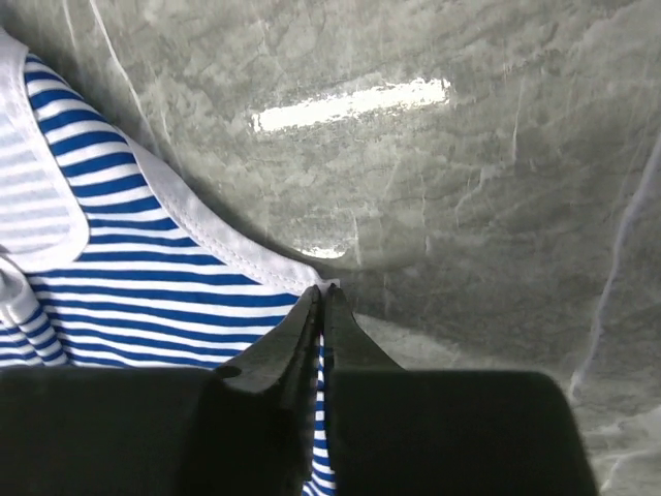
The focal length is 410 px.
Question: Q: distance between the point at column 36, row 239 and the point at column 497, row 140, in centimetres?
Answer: Roughly 22.0 cm in a straight line.

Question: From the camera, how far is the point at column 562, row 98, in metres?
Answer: Estimated at 0.100 m.

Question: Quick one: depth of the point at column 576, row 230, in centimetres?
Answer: Maybe 10.9 cm.

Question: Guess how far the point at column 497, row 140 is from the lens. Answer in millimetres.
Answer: Its depth is about 109 mm.

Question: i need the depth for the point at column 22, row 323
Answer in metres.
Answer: About 0.232 m.

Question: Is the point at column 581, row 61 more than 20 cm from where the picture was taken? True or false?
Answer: false

